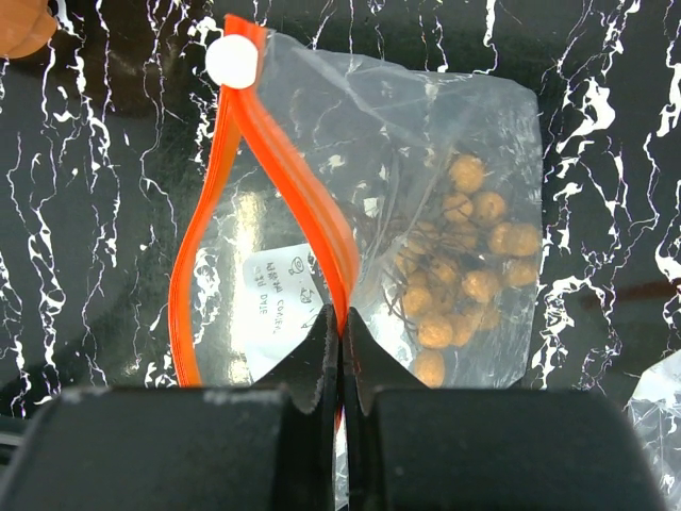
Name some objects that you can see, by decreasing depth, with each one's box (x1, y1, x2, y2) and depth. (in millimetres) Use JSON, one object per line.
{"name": "white paper slip", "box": [239, 244, 322, 381], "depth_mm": 367}
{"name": "orange round snack ball", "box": [414, 349, 445, 388], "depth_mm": 352}
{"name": "orange round snack ball", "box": [450, 314, 475, 347], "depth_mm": 345}
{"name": "orange round snack ball", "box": [418, 313, 452, 349], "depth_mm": 343}
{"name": "orange round snack ball", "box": [402, 285, 433, 316], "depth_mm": 341}
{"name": "orange round snack ball", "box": [433, 286, 456, 314], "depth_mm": 340}
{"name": "orange round snack ball", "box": [462, 270, 500, 303], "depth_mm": 339}
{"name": "orange round snack ball", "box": [503, 260, 538, 286], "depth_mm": 339}
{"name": "orange round snack ball", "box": [406, 270, 429, 286], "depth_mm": 338}
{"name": "orange round snack ball", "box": [395, 248, 418, 277], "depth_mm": 338}
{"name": "orange round snack ball", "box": [430, 258, 459, 285], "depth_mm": 338}
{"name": "orange round snack ball", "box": [443, 222, 478, 251], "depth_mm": 334}
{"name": "orange round snack ball", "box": [506, 224, 541, 257], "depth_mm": 334}
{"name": "orange round snack ball", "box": [487, 222, 513, 254], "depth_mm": 333}
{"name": "orange round snack ball", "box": [443, 193, 474, 222], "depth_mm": 331}
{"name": "clear plastic bag", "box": [192, 32, 542, 388], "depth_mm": 331}
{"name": "orange round snack ball", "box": [472, 192, 506, 227], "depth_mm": 329}
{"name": "orange round snack ball", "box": [449, 154, 484, 194], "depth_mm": 327}

